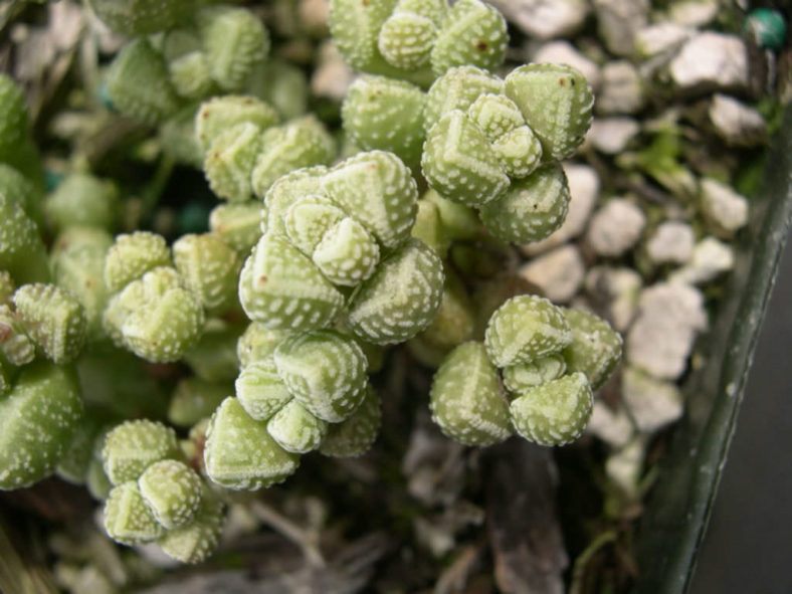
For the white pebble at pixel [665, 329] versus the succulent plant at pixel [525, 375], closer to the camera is the succulent plant.
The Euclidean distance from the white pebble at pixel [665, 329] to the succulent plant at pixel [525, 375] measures 3 cm.
